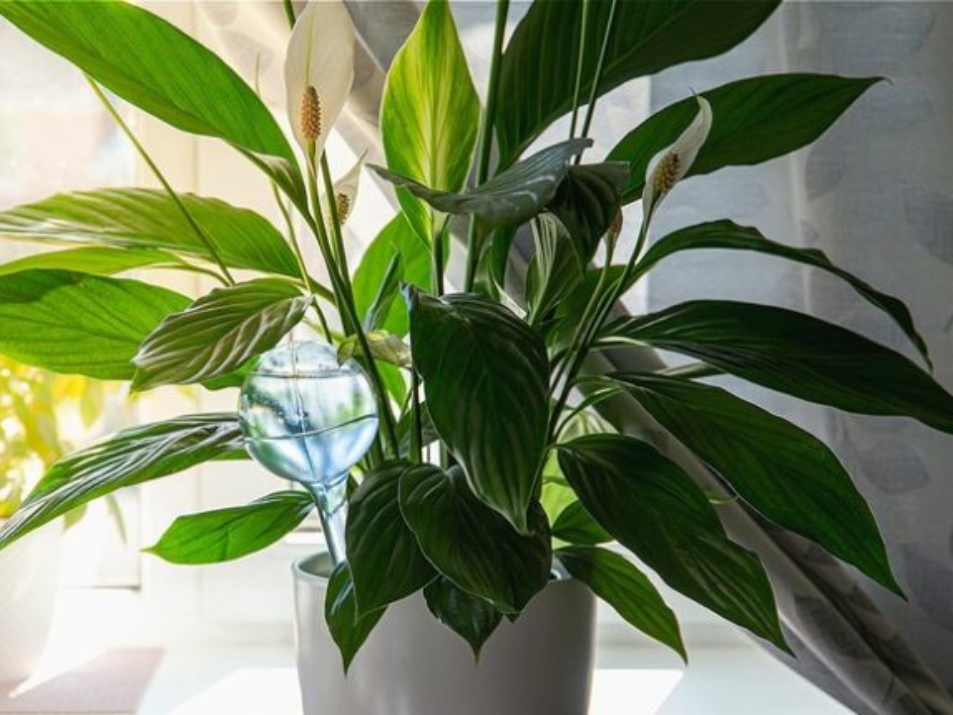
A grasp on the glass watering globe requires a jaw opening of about 7.3 centimeters.
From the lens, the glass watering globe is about 111.6 centimeters away.
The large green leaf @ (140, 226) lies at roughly 117.9 centimeters from the camera.
